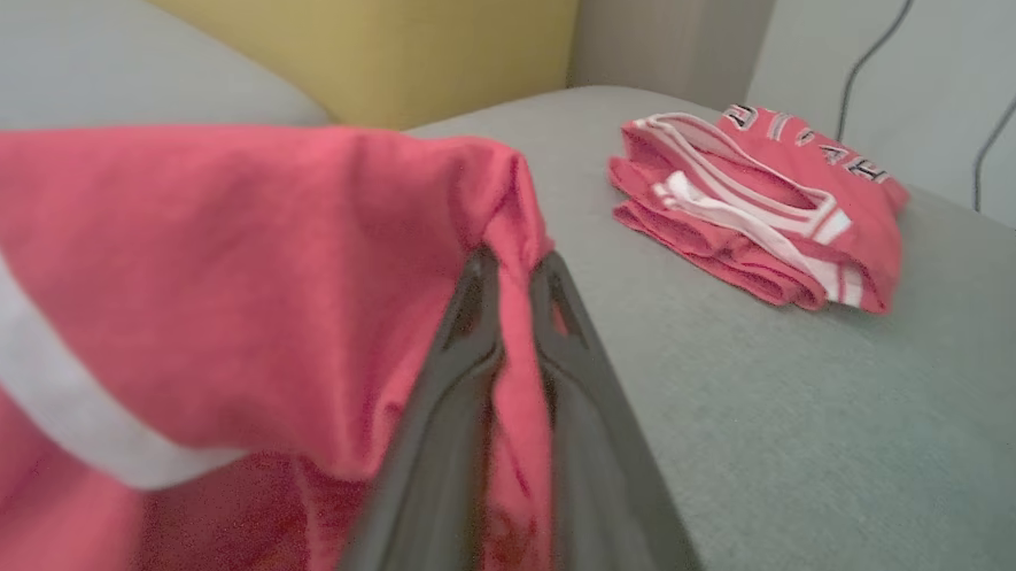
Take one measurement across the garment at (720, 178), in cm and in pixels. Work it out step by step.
Real size ≈ 17.7 cm
Edge pixels: (623, 129), (900, 268)
Apparent size = √((900 - 623)² + (268 - 129)²) = 310 px
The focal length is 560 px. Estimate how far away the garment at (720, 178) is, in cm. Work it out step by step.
Depth = focal length · real size / apparent size = 560 · 17.7 / 310 = 32.0 cm
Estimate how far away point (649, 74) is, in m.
0.744
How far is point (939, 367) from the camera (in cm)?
29.2
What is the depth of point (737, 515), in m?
0.209
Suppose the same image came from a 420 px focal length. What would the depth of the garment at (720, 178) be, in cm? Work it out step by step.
Depth = focal length · real size / apparent size = 420 · 17.7 / 310 = 24.0 cm
